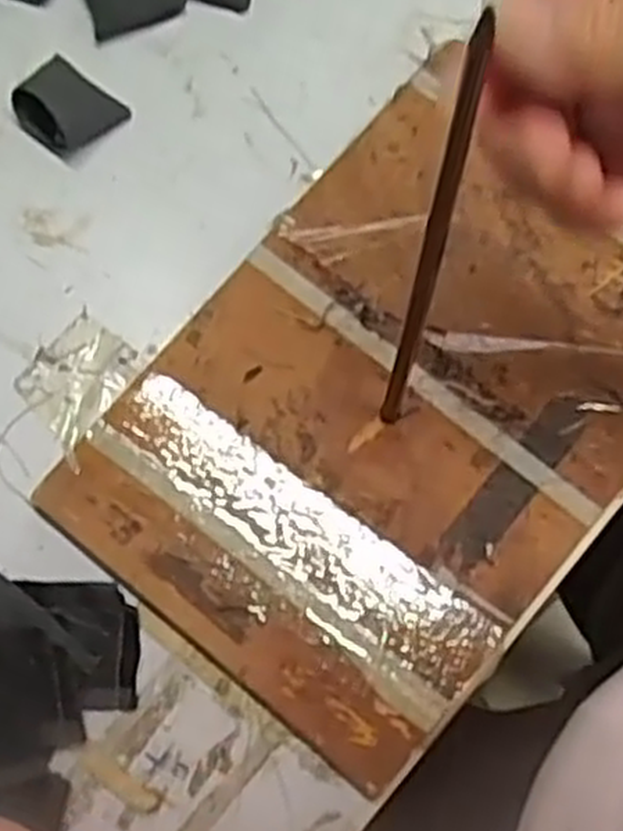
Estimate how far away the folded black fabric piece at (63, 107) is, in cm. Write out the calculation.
Edges: (22, 80), (100, 139)
Physical size ~ 4.3 cm
Apparent size = sqrt((100 - 22)**2 + (139 - 80)**2) = 98 px
Focal length ~ 990 px
Distance = focal length * physical size / apparent size = 990 * 4.3 / 98 = 43.4 cm
